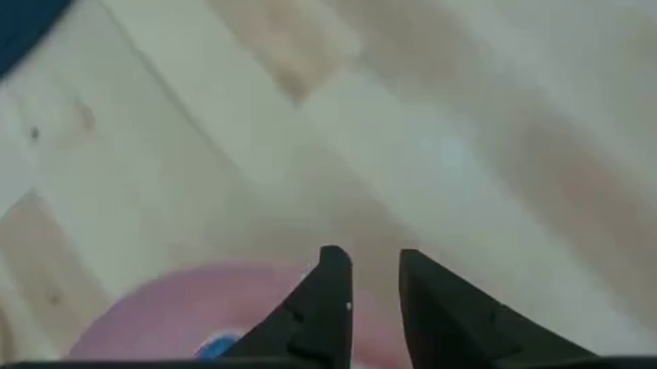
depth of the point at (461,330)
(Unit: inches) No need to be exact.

3 inches

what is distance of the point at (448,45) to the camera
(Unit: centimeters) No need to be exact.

20 centimeters

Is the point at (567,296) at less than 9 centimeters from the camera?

No

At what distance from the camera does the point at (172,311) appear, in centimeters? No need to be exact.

19 centimeters

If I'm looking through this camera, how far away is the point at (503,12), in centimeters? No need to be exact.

20 centimeters

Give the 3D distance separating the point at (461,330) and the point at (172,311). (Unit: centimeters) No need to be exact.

16 centimeters

